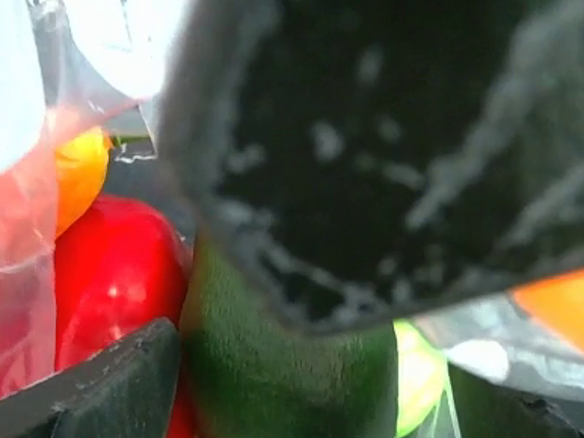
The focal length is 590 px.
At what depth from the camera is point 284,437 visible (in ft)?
0.46

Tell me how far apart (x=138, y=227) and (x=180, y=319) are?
0.03m

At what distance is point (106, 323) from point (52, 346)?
0.67 inches

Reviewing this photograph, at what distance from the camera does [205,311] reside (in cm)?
14.9

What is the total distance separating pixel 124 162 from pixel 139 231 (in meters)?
0.08

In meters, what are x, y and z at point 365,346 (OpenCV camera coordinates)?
(0.018, 0.031, 0.141)

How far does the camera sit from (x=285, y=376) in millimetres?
137

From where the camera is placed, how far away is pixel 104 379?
10.1 cm

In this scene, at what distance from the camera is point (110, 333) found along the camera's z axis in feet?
0.53

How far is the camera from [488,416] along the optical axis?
11.2cm

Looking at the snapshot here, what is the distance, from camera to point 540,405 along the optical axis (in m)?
0.09

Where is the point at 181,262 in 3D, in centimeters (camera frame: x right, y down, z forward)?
(-3.3, 1.3, 18.1)

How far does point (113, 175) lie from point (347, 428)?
0.498 ft

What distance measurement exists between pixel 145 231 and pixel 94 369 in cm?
7.5

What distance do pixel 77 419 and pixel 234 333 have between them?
0.06m

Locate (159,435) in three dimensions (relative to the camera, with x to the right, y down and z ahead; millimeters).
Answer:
(-30, 48, 129)

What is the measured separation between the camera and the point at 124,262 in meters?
0.17

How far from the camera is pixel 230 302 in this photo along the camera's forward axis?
0.472 ft
